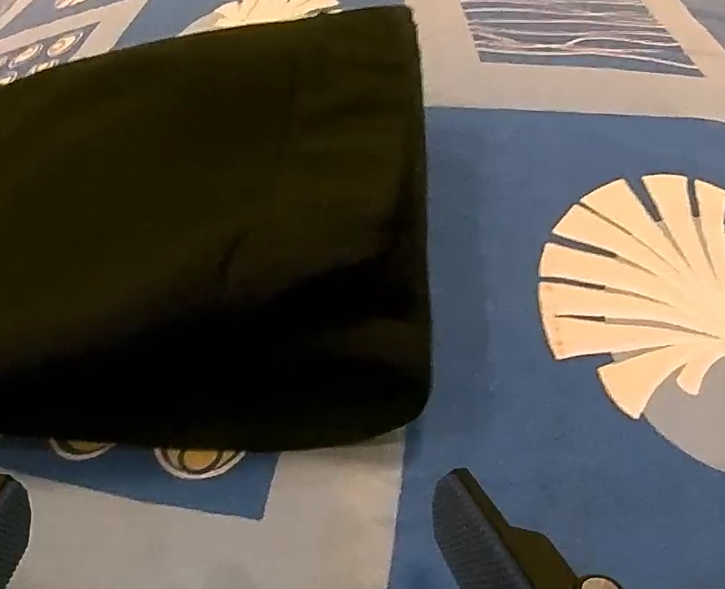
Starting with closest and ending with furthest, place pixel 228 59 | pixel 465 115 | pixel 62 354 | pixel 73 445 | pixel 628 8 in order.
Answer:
pixel 62 354 → pixel 73 445 → pixel 228 59 → pixel 465 115 → pixel 628 8

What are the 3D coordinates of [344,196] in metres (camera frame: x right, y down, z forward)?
(-0.005, -0.028, 0.157)

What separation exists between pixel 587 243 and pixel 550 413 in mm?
75

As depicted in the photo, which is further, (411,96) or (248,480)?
(411,96)

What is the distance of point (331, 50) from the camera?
0.665 feet

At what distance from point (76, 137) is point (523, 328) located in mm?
184

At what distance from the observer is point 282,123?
18.4 cm

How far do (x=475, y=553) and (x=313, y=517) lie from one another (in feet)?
0.235

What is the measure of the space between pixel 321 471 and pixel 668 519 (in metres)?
0.110

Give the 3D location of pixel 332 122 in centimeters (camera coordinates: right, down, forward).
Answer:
(-0.8, -5.7, 18.2)

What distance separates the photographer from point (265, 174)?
169 mm

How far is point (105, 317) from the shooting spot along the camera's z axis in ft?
0.471

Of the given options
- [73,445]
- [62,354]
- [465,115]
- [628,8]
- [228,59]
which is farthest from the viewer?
[628,8]

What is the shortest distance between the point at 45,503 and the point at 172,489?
0.048m

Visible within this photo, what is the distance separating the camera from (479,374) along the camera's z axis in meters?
0.178

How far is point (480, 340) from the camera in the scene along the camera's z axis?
18.6 centimetres

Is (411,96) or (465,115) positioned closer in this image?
(411,96)

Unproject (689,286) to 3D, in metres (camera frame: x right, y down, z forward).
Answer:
(0.129, -0.005, 0.190)

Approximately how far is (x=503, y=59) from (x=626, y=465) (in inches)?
9.01

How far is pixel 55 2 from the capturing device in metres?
0.519

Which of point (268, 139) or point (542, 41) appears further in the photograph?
point (542, 41)

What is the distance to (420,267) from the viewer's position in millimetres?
168

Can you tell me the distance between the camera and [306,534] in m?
0.151
